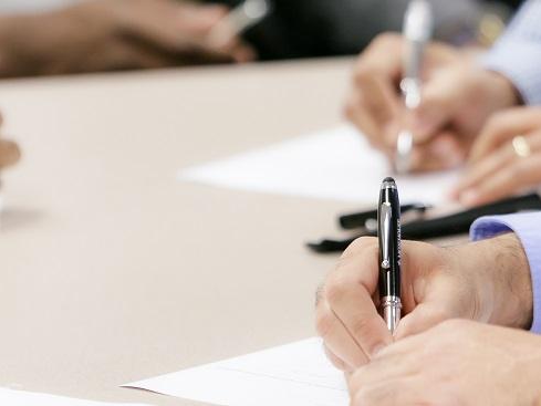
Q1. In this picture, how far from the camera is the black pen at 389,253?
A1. 48.8 in

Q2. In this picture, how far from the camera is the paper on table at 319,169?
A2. 70.5 in

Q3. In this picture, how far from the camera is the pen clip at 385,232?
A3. 48.9 in

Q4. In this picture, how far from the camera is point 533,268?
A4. 52.5 in

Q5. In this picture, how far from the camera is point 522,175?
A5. 64.6 in

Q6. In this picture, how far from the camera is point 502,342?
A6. 46.6 in

